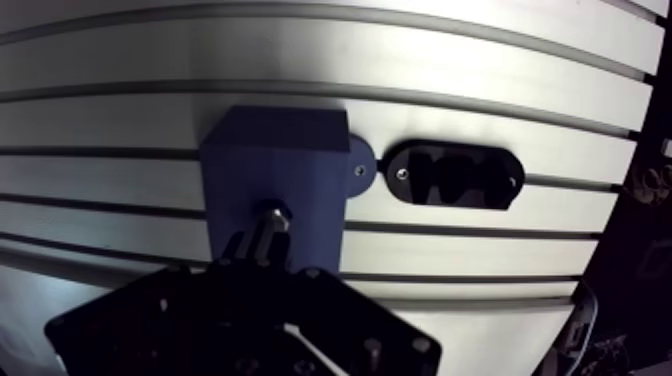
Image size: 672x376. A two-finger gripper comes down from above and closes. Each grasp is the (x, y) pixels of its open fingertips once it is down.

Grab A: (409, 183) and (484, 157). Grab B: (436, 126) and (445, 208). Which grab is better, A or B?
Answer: B

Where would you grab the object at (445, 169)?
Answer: [[446, 124], [449, 210]]

